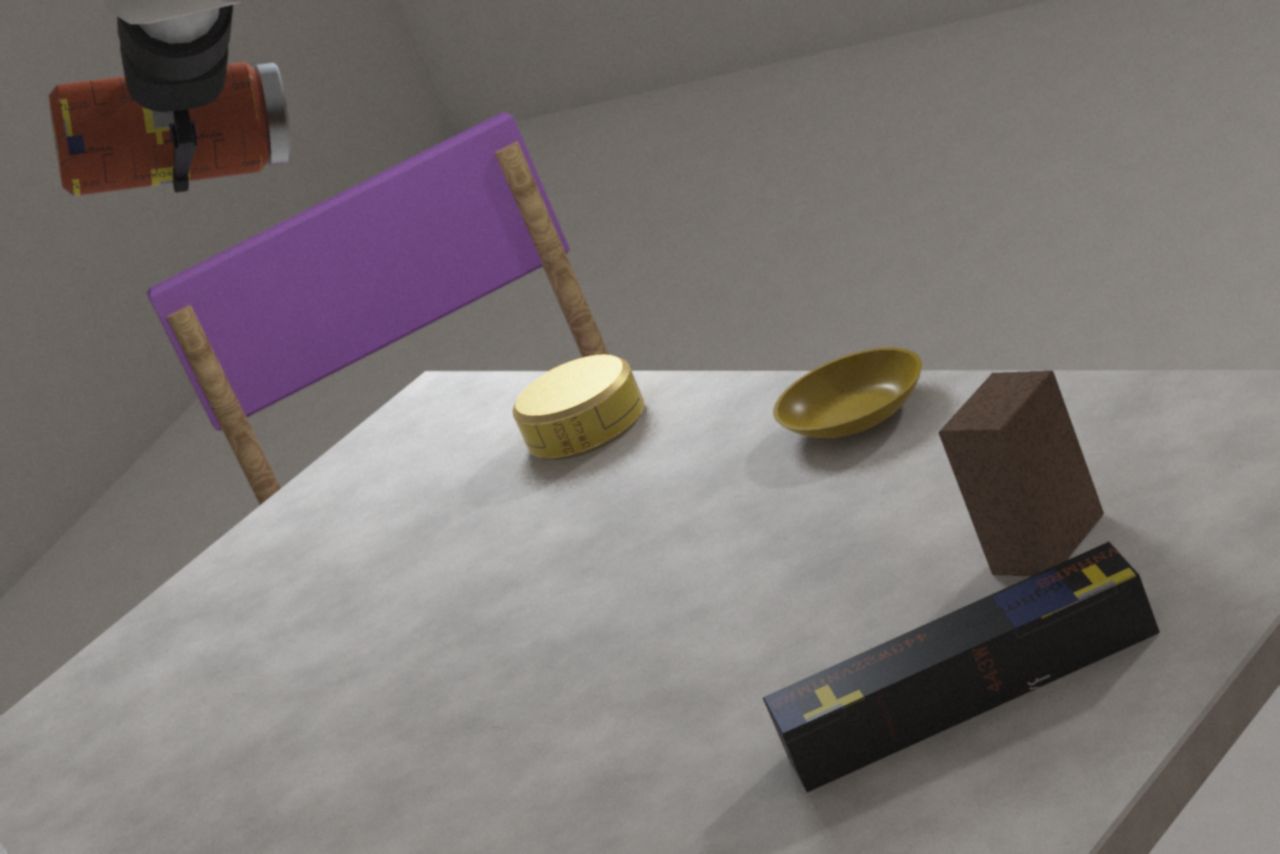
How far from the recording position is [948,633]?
4.557 ft

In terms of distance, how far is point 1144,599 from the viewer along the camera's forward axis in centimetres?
137.7

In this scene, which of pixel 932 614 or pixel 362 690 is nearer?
pixel 932 614

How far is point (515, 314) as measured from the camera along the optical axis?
192.29 inches

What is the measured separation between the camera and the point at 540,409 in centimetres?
184.6

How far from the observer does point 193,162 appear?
5.778 feet

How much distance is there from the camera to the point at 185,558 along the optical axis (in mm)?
4473

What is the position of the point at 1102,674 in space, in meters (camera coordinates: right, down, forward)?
(0.228, 0.122, 1.373)

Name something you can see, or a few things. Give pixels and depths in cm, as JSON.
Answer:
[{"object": "box", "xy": [961, 665], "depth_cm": 137.0}, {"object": "bowl", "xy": [849, 393], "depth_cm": 176.1}]

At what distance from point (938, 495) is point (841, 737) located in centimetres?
26.9

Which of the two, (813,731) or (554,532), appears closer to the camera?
(813,731)

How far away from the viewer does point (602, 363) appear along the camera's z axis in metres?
1.88

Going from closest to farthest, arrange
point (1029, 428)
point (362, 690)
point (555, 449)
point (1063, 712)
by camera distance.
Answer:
point (1063, 712) < point (1029, 428) < point (362, 690) < point (555, 449)

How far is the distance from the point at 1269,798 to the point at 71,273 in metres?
2.69

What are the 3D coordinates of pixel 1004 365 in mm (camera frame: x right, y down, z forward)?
(517, -87, 3960)

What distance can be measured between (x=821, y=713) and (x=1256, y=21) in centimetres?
364.4

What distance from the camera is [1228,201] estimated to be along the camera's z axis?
13.669ft

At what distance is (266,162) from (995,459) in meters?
0.57
